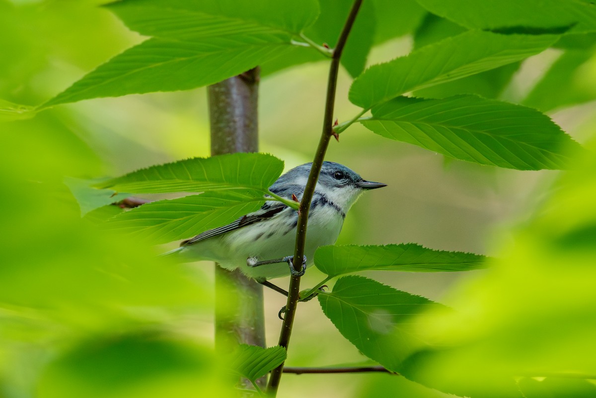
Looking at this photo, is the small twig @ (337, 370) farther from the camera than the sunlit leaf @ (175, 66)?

Yes.

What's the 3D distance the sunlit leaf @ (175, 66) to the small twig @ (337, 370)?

186 millimeters.

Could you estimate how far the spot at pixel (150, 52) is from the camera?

352 millimeters.

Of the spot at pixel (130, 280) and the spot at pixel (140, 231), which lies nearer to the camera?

The spot at pixel (130, 280).

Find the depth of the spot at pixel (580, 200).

258 millimeters.

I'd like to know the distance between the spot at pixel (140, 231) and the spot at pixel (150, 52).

83 millimeters.

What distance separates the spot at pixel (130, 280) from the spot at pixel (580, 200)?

141 millimeters.

